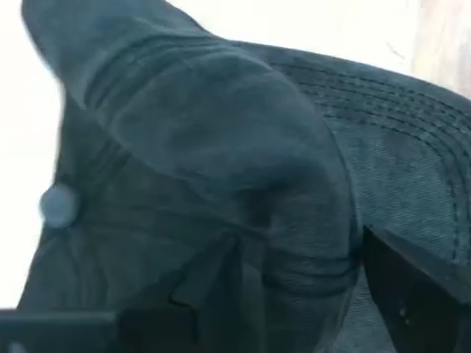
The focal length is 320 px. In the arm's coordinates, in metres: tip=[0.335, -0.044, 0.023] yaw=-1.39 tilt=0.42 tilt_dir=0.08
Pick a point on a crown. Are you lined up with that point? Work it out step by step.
Crown: pixel (296, 244)
Going straight down, the gripper lands at: (299, 235)
Gap right in the picture ≈ -0.003 m
Gap up in the picture ≈ -0.001 m
Picture right, in the arm's axes = (cos(yaw), sin(yaw)) = (cos(-1.39), sin(-1.39)) = (0.180, -0.984)
Picture up, in the arm's axes = (-sin(yaw), cos(yaw)) = (0.984, 0.180)
Move = gap right · picture right + gap up · picture up = -0.003 · (0.180, -0.984) + (-0.001) · (0.984, 0.180) = (-0.002, 0.003) m
Goal = tip + move = (0.335, -0.044) + (-0.002, 0.003) = (0.333, -0.041) m
Distance to move = √((-0.002)² + 0.003²) = 0.004 m
Lined up (within 0.02 m)? 0.004 < 0.02, so yes
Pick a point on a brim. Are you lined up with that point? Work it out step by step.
Brim: pixel (464, 168)
Going straight down, the gripper lands at: (299, 235)
Gap right in the picture ≈ 0.061 m
Gap up in the picture ≈ 0.024 m
Picture right, in the arm's axes = (cos(yaw), sin(yaw)) = (cos(-1.39), sin(-1.39)) = (0.180, -0.984)
Picture up, in the arm's axes = (-sin(yaw), cos(yaw)) = (0.984, 0.180)
Move = gap right · picture right + gap up · picture up = 0.061 · (0.180, -0.984) + 0.024 · (0.984, 0.180) = (0.035, -0.056) m
Goal = tip + move = (0.335, -0.044) + (0.035, -0.056) = (0.370, -0.100) m
Distance to move = √(0.035² + (-0.056)²) = 0.066 m
Lined up (within 0.02 m)? 0.066 ≥ 0.02, so no
